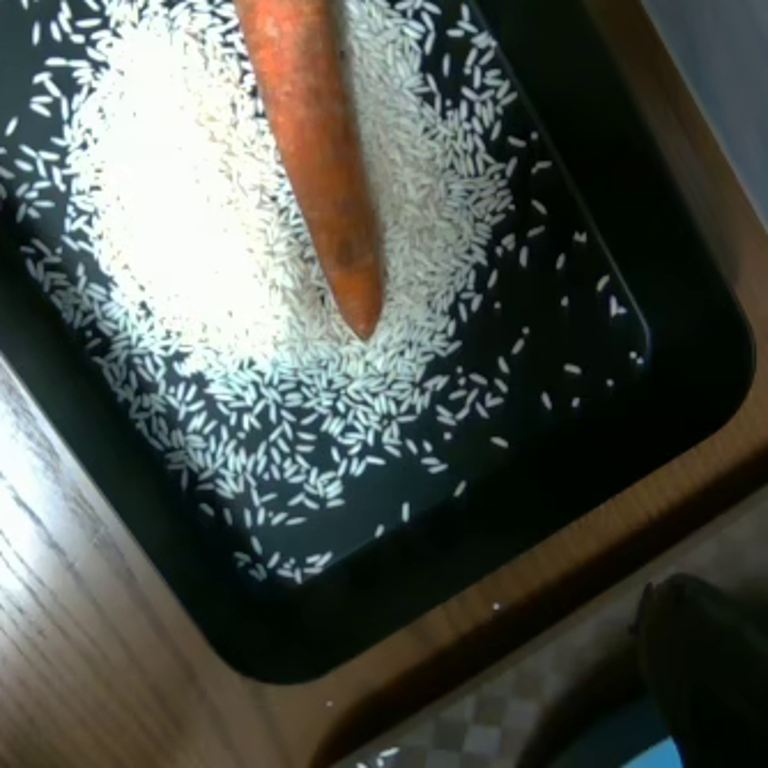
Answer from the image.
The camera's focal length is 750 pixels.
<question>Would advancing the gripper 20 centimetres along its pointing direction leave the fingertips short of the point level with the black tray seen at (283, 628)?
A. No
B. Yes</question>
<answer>A</answer>
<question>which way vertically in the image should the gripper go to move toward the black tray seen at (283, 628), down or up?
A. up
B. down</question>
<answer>B</answer>
